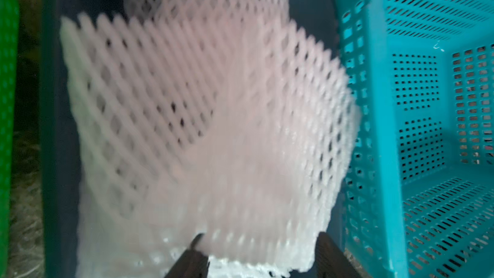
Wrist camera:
Q1. how much sideways and how much vertical for the gripper to target the blue basket @ 448,48
(A) 30.5 cm to the left; 4.6 cm down (B) 30.5 cm to the left; 4.6 cm up (C) 30.5 cm to the right; 4.6 cm down (D) 30.5 cm to the right; 4.6 cm up
A1. D

Q2. How far is the blue basket @ 448,48 beyond where the jaws currently end, along the gripper axis?
(A) 57.3 cm (B) 115.3 cm (C) 14.2 cm (D) 28.5 cm
A2. D

